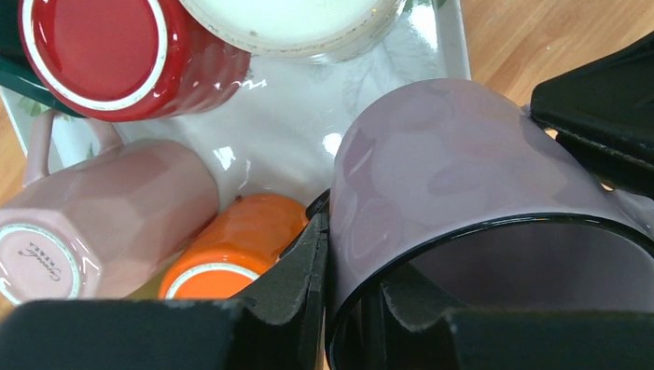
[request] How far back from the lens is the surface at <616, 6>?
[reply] about 0.229m
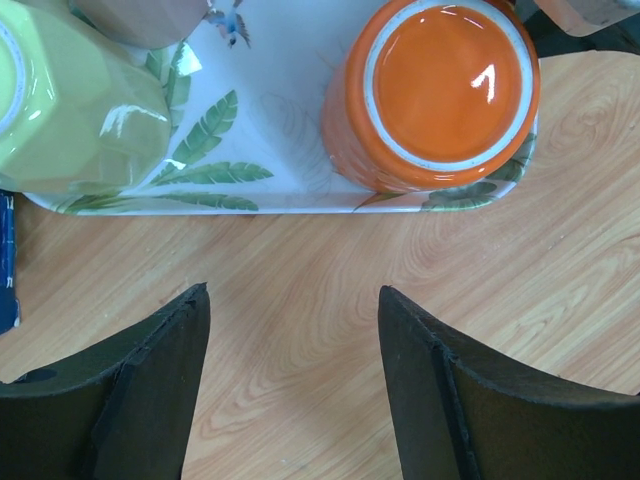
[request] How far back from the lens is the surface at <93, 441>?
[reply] about 0.059m
